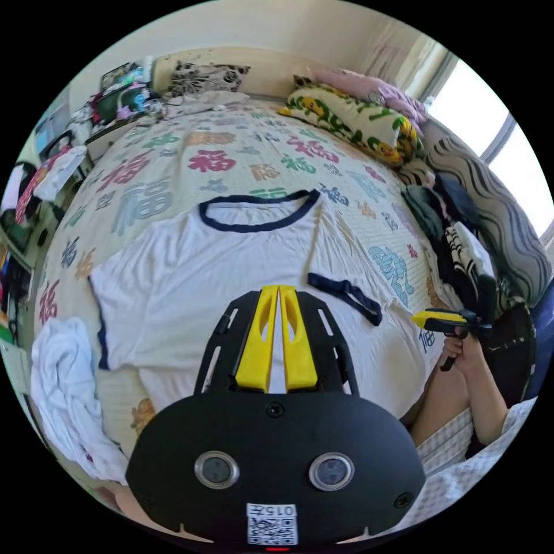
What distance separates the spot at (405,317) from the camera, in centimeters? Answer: 39.7 centimeters
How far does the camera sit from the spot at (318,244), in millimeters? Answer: 416 millimeters
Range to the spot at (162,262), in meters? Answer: 0.304 meters
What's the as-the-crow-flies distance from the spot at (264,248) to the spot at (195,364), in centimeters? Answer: 28.8 centimeters
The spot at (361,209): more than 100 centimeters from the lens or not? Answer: no
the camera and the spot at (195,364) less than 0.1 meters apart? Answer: no
